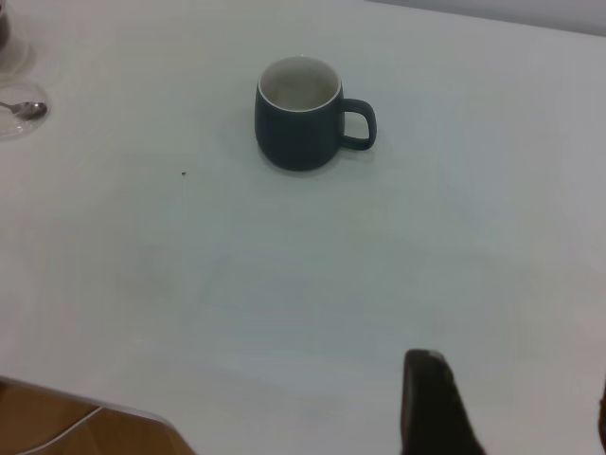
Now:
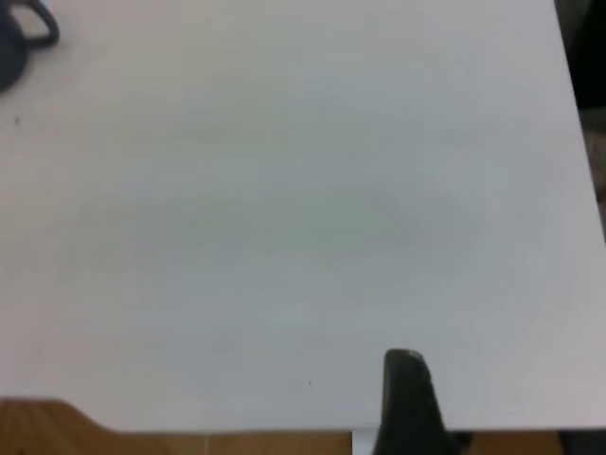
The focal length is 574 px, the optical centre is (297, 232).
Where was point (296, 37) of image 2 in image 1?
[436, 150]
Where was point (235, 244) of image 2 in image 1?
[349, 321]
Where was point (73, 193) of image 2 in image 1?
[215, 247]
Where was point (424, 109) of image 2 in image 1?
[550, 235]
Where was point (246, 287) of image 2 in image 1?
[353, 365]
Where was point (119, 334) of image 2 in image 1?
[230, 381]
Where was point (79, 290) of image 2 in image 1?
[202, 333]
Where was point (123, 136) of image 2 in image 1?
[267, 206]
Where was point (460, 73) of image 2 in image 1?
[590, 208]
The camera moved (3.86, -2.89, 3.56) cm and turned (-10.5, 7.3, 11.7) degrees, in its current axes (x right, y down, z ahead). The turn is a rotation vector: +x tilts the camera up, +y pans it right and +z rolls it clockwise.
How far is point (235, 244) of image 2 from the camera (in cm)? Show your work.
In image 1: (349, 321)
Lens distortion: small
Without the rotation = (349, 321) rotated by (10.5, -7.3, -11.7) degrees = (282, 211)
Shift in x = 282 - 235 = 47 px
Pixels from centre = 282 - 297 = -15 px
Depth = (focal length × move right - pixels from centre × move ahead) / shift = (574 × 3.86 - (-15) × 3.56) / 47 = (2215.64 - (-53.4)) / 47 = 2269.04 / 47 = 48.3 cm
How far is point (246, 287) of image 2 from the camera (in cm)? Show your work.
In image 1: (353, 365)
Lens distortion: small
Without the rotation = (353, 365) rotated by (10.5, -7.3, -11.7) degrees = (294, 251)
Shift in x = 294 - 246 = 48 px
Pixels from centre = 294 - 297 = -3 px
Depth = (focal length × move right - pixels from centre × move ahead) / shift = (574 × 3.86 - (-3) × 3.56) / 48 = (2215.64 - (-10.68)) / 48 = 2226.32 / 48 = 46.4 cm
